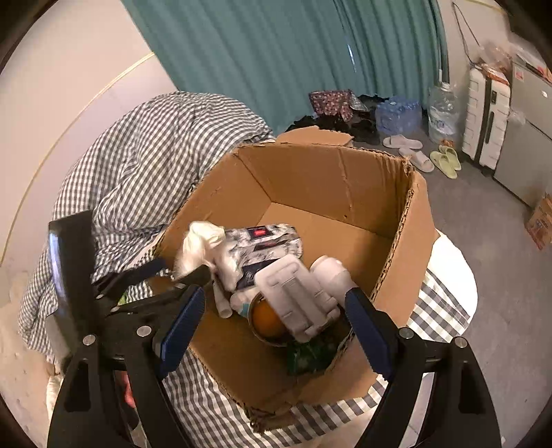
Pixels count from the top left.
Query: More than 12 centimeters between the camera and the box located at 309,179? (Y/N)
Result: Y.
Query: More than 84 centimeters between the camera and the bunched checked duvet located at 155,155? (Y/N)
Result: N.
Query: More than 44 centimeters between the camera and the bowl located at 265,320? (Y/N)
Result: N.
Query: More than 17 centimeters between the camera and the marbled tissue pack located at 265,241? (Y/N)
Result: Y.
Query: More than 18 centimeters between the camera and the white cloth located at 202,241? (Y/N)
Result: Y.
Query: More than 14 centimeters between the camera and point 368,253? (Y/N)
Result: Y.
